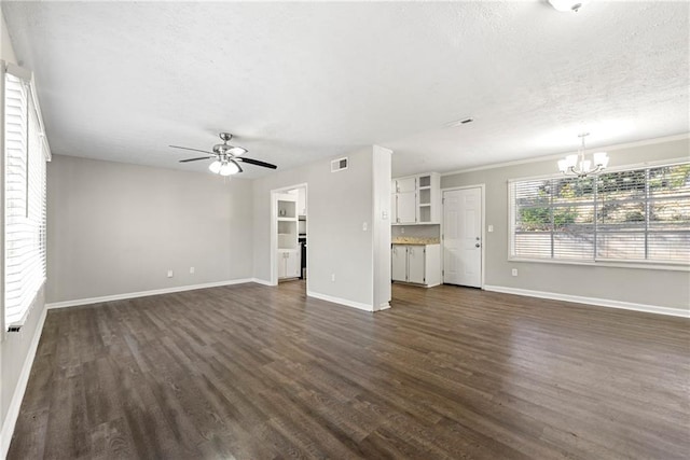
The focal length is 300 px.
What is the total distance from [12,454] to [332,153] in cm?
439

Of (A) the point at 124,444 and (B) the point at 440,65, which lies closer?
(A) the point at 124,444

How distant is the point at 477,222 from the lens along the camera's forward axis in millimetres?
6133

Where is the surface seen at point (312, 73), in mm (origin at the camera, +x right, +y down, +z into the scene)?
(-266, -1267, 2420)

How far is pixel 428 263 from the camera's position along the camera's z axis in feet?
20.9

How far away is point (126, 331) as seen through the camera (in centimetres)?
363

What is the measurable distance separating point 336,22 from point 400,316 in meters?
3.55

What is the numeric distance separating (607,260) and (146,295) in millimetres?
7881

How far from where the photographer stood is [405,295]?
18.1 feet

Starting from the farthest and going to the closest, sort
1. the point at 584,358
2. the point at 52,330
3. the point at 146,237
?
the point at 146,237
the point at 52,330
the point at 584,358

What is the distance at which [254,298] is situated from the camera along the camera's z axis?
529 cm

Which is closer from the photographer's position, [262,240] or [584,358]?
[584,358]

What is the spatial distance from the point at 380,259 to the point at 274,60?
311 cm

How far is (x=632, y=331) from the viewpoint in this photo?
352 cm

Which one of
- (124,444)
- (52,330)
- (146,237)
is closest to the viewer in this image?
(124,444)

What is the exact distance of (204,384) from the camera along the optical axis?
2.36 meters

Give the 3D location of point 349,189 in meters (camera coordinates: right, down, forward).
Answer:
(0.08, -0.66, 4.84)

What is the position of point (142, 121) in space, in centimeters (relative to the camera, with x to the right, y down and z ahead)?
(-232, -125, 342)

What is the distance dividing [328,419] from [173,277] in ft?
17.2

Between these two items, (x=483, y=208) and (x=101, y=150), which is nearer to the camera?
(x=101, y=150)

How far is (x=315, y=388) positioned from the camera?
89.9 inches

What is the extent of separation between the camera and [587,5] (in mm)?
1696

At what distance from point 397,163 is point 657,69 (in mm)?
3664
